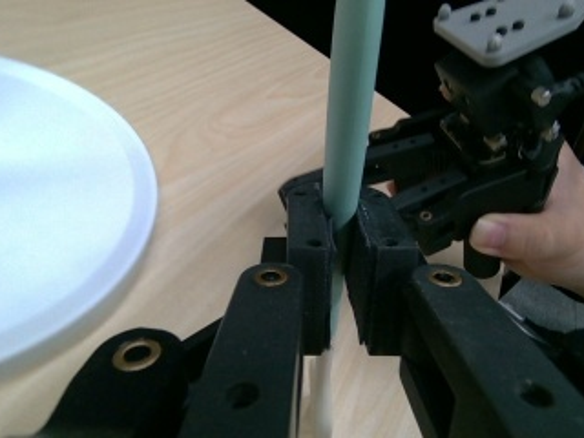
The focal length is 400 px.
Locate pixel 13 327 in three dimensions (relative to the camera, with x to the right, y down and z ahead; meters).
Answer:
(-0.116, 0.045, 0.169)

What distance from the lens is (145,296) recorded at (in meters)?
0.208

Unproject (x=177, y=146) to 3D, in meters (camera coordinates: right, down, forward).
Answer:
(-0.080, -0.051, 0.285)

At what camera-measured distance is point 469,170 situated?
19.2cm

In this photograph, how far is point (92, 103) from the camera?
0.863 feet

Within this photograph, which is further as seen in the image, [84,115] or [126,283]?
[84,115]

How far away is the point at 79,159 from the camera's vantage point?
0.234m

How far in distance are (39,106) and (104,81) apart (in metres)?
0.065

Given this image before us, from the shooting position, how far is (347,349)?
0.762ft

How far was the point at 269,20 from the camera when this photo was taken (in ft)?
1.554

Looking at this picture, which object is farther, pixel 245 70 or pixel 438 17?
pixel 245 70

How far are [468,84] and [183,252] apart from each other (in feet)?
0.565

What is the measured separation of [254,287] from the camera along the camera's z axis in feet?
0.241

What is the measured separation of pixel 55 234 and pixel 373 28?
188 millimetres

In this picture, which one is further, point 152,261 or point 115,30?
point 115,30

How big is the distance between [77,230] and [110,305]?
4.3 cm

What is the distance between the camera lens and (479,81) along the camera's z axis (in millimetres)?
168

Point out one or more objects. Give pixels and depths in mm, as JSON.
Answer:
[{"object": "teal handle", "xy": [351, 110], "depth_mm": 84}]
